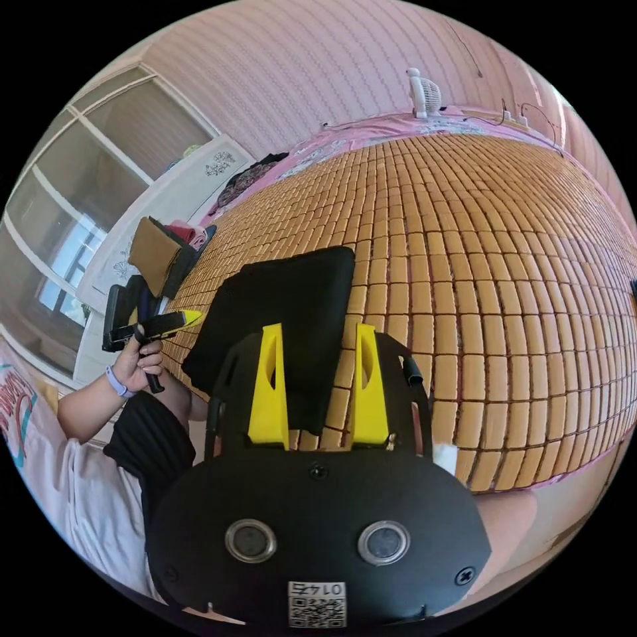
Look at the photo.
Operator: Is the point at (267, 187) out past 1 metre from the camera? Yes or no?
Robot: No.
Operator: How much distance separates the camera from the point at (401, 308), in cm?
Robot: Maybe 17.6 centimetres.
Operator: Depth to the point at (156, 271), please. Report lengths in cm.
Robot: The point at (156, 271) sits about 52.4 centimetres away.
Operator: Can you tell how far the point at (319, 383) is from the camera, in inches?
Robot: Depth: 6.5 inches.
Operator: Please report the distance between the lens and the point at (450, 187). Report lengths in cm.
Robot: Approximately 20.4 centimetres.
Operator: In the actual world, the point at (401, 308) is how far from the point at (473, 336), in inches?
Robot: That's roughly 3.0 inches.
